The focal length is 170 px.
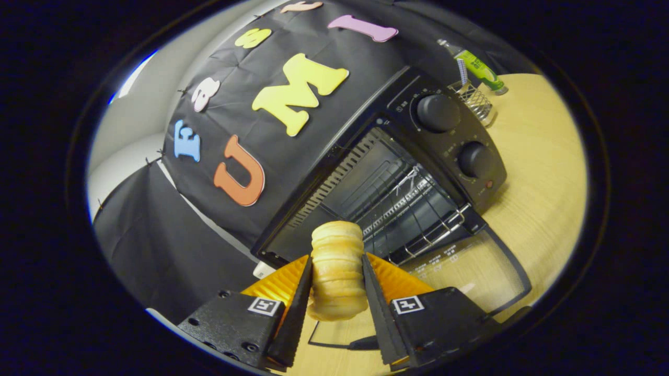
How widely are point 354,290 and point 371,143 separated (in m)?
0.122

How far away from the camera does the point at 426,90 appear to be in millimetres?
93

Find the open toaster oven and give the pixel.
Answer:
(418,172)

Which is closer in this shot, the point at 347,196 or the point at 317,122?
the point at 347,196

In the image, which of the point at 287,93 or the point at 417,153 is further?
the point at 287,93

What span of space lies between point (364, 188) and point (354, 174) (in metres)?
0.044

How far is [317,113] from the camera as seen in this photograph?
0.521 m

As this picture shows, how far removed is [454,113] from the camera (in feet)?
0.294

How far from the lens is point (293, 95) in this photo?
20.40 inches

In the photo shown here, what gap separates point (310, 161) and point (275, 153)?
0.149 m

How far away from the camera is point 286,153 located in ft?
1.931

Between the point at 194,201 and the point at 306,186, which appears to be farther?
the point at 194,201

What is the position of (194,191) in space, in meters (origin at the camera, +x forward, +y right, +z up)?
(0.758, -0.863, 0.020)

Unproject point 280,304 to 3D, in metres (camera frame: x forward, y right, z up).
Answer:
(0.061, -0.028, -0.060)

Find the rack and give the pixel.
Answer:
(413,209)

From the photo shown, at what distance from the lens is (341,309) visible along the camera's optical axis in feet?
0.297

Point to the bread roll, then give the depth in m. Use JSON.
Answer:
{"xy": [337, 269], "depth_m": 0.113}

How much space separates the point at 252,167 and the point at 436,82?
0.695 metres

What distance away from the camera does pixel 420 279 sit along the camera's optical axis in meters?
0.168

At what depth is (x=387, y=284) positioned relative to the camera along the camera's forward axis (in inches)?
3.44
